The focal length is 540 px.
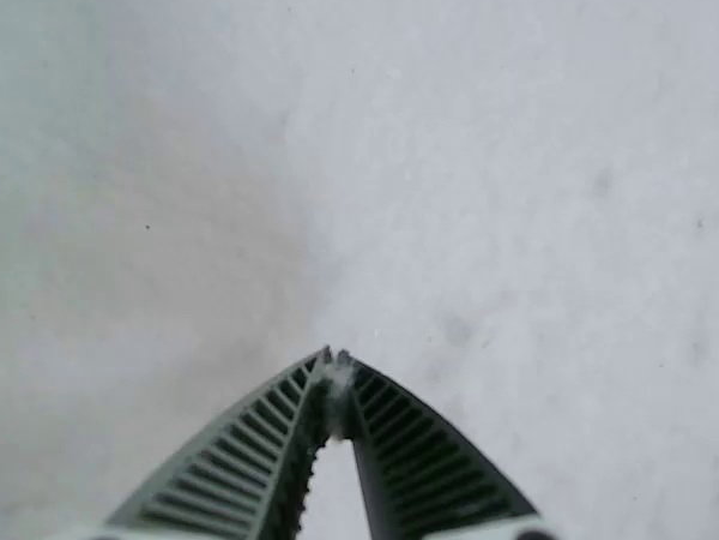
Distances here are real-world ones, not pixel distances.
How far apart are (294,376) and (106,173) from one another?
0.076 meters

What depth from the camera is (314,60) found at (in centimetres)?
14.4

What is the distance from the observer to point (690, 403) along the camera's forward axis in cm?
14.9

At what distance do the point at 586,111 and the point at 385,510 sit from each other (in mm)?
117

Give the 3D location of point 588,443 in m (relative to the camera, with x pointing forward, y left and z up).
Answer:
(0.148, -0.063, -0.047)

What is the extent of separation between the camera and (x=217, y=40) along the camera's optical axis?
0.467ft

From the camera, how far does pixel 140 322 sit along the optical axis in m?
0.143

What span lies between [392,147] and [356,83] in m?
0.019

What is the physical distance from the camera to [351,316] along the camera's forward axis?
14.5 cm

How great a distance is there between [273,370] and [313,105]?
0.233 ft

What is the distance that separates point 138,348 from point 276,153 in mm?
63

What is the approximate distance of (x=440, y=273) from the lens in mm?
146

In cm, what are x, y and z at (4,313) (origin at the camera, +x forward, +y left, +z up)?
(14.2, 9.2, -1.1)

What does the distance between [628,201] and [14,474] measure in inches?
7.04

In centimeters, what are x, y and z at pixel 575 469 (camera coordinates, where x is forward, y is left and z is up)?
(14.8, -5.9, -5.5)

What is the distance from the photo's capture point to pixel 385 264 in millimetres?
145

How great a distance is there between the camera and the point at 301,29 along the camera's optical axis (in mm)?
143

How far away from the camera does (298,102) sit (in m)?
0.144
